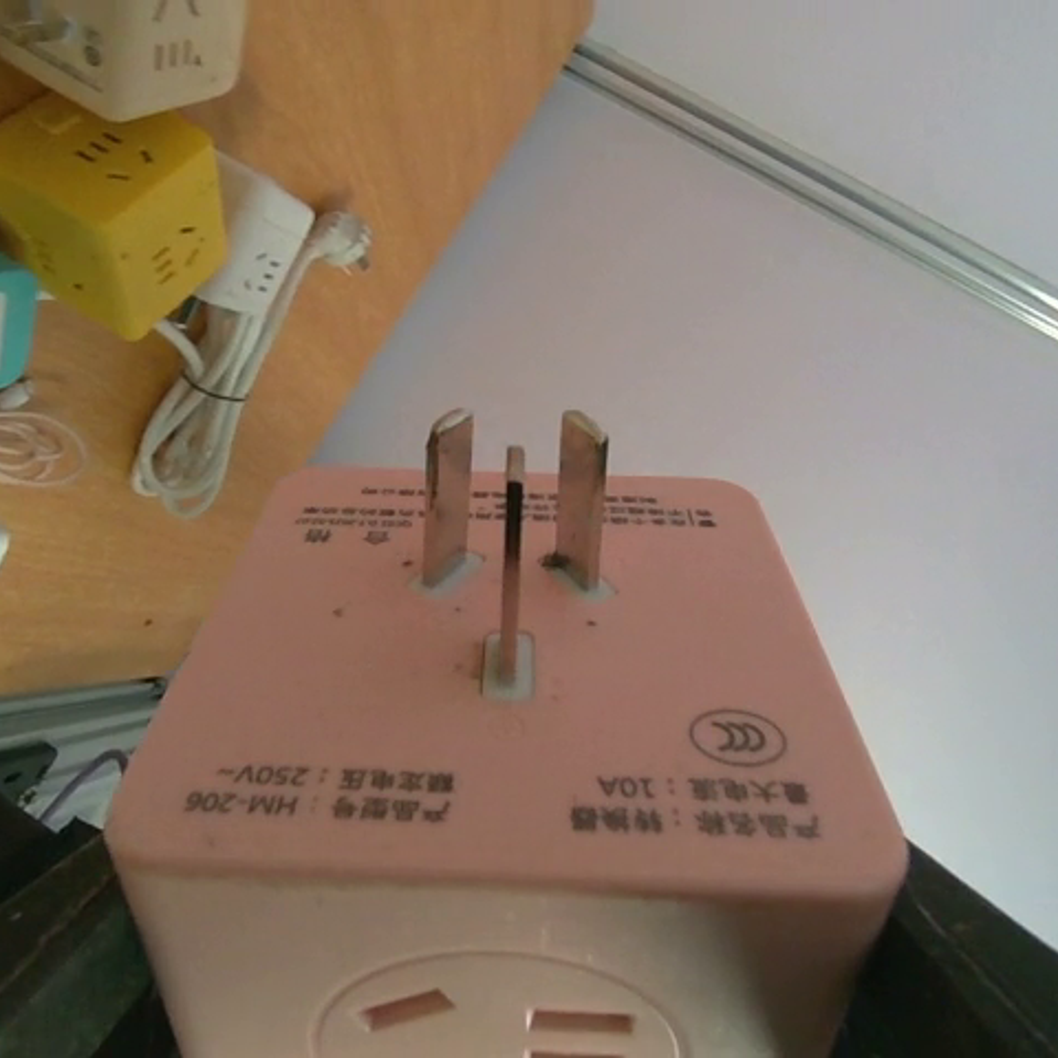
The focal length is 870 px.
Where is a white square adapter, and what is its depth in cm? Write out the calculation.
Position in the image: (472, 792)
Edge pixels: (148, 735), (858, 735)
Size in pixels = 858 - 148 = 710 px
True size: about 6.0 cm
Distance from the camera = focal length * true size / size in pixels = 870 * 6.0 / 710 = 7.4 cm
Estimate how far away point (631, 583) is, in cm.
9.0
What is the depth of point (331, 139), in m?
0.492
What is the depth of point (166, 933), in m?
0.066
